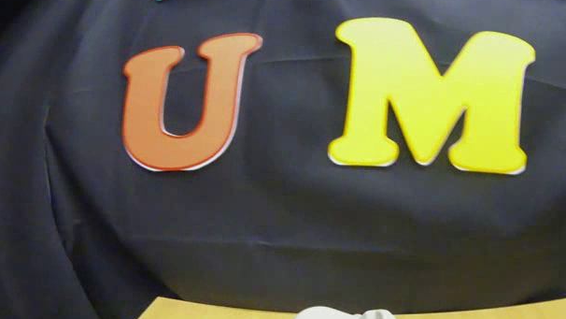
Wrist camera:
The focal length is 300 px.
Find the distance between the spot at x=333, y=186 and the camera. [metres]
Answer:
0.456 metres
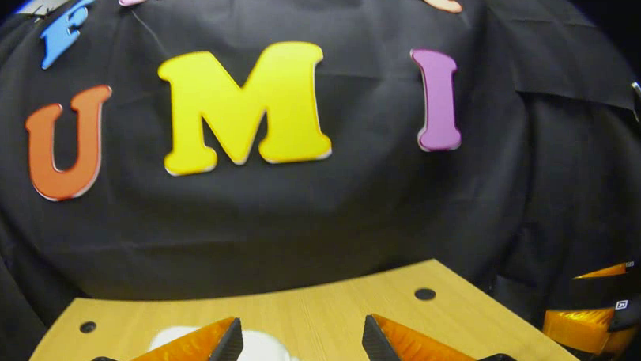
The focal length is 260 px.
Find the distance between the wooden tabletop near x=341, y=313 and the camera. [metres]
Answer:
0.433 metres
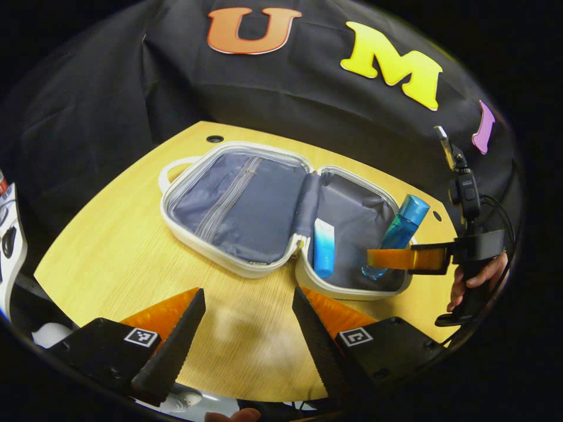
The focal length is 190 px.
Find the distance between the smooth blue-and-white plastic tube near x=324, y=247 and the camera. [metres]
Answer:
0.274 metres
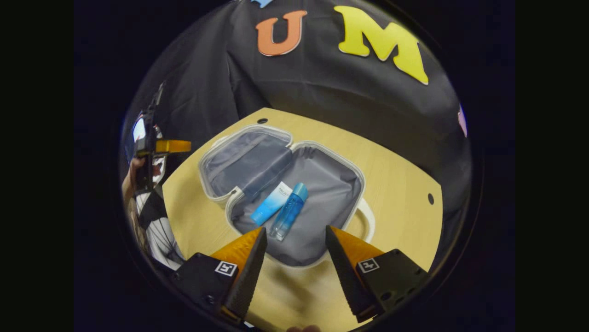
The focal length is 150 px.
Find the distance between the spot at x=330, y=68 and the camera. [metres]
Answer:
0.404 metres
